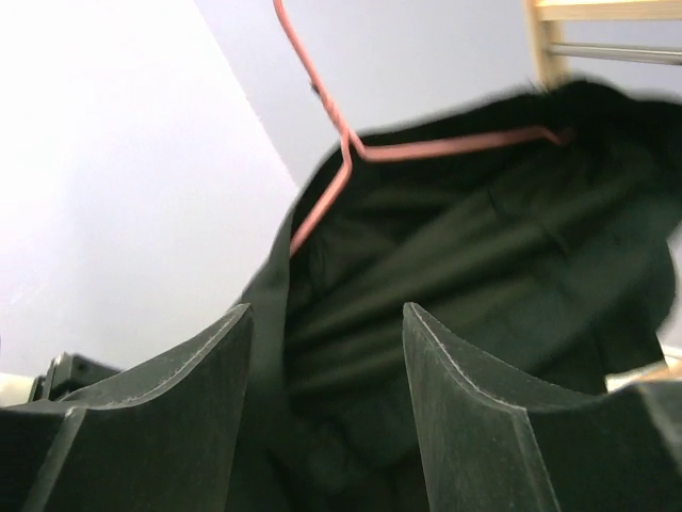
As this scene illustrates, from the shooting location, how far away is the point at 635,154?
9.90 inches

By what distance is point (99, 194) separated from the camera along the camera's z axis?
27.95 inches

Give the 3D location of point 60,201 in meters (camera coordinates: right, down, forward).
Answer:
(-0.460, -0.093, 0.671)

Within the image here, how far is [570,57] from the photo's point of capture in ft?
1.212

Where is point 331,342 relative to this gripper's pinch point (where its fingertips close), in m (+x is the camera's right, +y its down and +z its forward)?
(-0.001, 0.032, 0.107)

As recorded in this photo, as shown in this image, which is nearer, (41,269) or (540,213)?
(540,213)

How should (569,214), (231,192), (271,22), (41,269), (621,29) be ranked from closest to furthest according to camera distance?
(569,214), (621,29), (41,269), (271,22), (231,192)

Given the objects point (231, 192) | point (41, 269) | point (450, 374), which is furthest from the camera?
point (231, 192)

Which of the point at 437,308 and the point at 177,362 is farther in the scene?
the point at 437,308

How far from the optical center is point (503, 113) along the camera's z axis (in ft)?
0.810

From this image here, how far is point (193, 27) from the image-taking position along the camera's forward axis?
0.802 meters

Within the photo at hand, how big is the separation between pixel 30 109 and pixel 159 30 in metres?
0.266

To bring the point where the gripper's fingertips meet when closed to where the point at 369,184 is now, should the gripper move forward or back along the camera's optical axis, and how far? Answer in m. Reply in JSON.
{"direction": "forward", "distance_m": 0.107}

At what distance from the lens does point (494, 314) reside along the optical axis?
0.250 m

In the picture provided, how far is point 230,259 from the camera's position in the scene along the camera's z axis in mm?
896

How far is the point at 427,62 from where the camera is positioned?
0.612 metres

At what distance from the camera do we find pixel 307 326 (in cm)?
25.5

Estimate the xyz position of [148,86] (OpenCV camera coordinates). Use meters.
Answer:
(-0.355, -0.311, 0.754)

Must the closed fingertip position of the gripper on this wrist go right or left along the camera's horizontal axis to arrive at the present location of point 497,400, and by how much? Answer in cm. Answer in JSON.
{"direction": "right", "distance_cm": 3.0}

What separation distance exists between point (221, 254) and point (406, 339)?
0.793 m

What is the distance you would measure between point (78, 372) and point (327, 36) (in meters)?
0.629

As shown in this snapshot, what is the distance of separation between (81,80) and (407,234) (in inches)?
26.92

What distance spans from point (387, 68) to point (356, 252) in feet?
1.623

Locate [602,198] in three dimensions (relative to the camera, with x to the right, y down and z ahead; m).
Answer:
(0.156, -0.036, 0.251)

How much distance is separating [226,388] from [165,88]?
0.807 m

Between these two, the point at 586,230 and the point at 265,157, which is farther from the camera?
the point at 265,157

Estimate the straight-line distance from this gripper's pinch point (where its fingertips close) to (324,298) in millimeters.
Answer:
113
